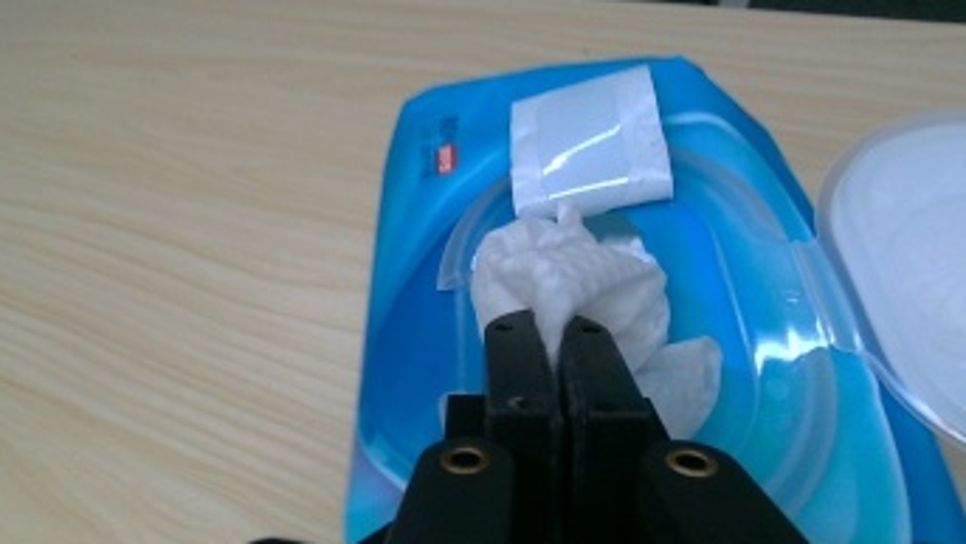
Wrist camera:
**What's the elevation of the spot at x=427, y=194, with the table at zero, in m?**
0.065

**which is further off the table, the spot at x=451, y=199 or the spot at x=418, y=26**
spot at x=451, y=199

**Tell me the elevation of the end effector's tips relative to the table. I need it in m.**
0.084

